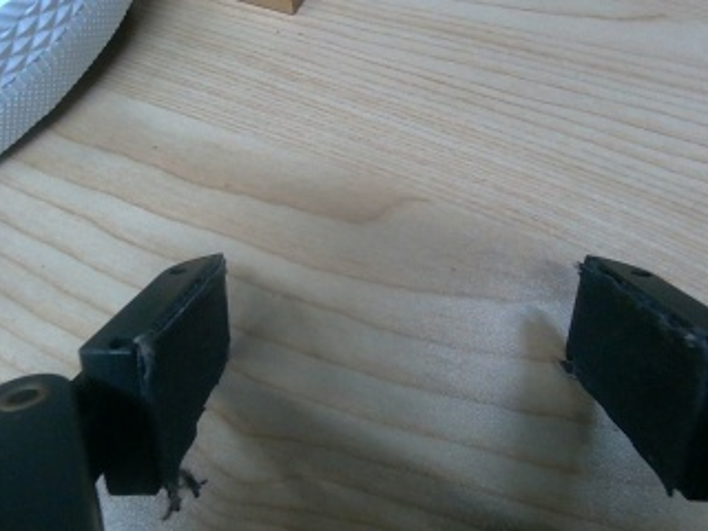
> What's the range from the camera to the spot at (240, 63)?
roughly 145 mm
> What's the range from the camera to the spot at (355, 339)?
roughly 106 mm
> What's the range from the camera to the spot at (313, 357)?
roughly 104 mm
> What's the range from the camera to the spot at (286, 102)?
roughly 137 mm
